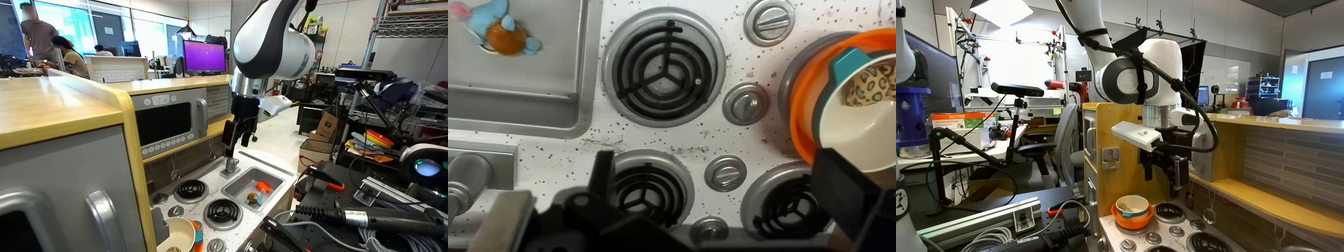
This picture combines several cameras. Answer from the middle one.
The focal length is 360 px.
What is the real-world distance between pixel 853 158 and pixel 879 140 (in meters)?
0.037

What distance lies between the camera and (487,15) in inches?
16.52

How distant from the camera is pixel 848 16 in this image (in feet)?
1.334

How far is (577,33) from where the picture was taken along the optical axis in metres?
0.452

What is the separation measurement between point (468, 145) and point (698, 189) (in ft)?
0.936

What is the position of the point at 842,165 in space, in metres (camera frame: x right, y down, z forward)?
(0.065, 0.015, 0.143)

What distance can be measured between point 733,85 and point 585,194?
337 mm

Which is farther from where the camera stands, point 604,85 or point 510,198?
point 604,85

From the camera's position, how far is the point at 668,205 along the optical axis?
0.456 meters

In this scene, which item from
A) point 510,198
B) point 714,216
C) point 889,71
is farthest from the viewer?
point 714,216

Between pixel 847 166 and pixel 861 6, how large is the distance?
0.330m

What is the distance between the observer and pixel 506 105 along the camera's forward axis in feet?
1.485

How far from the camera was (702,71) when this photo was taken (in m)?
0.407

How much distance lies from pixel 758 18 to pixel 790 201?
237mm

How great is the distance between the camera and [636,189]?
45.1 cm

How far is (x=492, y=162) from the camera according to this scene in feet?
1.408

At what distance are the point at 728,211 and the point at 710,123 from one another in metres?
0.129

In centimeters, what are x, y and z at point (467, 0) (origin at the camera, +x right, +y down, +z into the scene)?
(-24.7, -15.1, 42.7)

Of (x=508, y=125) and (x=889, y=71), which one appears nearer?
(x=889, y=71)

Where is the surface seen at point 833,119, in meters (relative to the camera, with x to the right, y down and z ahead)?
(0.170, -0.008, 0.395)

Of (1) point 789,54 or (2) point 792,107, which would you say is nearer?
(2) point 792,107

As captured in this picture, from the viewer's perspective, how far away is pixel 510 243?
3.60 inches

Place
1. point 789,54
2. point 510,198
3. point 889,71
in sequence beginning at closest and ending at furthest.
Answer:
1. point 510,198
2. point 889,71
3. point 789,54
